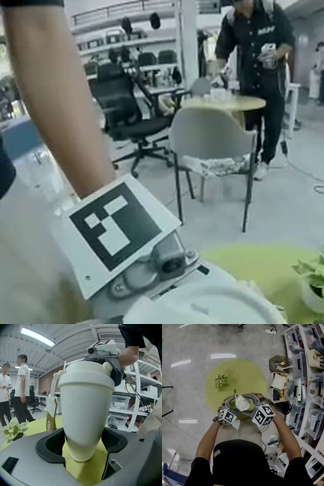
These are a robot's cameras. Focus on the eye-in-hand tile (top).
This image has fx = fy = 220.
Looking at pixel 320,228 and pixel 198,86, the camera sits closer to pixel 320,228.
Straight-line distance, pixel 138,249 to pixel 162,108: 8.4 ft.
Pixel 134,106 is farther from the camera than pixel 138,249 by 7.9 ft.
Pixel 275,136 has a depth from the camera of 5.7 ft.
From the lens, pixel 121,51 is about 11.6 ft away.
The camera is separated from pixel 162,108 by 8.6 ft.
